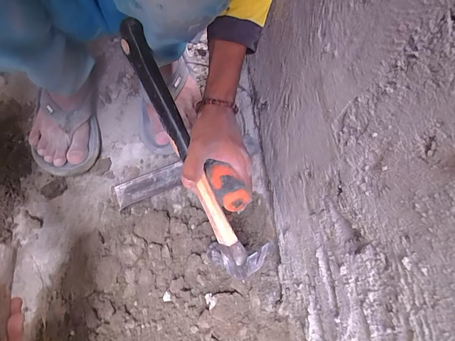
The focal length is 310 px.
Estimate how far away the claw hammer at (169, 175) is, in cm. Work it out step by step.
Edge pixels: (120, 25), (261, 267)
Actual size parallel to the image plane ≈ 33.9 cm
Size in the image = √((261 - 120)² + (267 - 25)²) = 280 px
Depth = focal length · actual size / size in the image = 310 · 33.9 / 280 = 37.5 cm
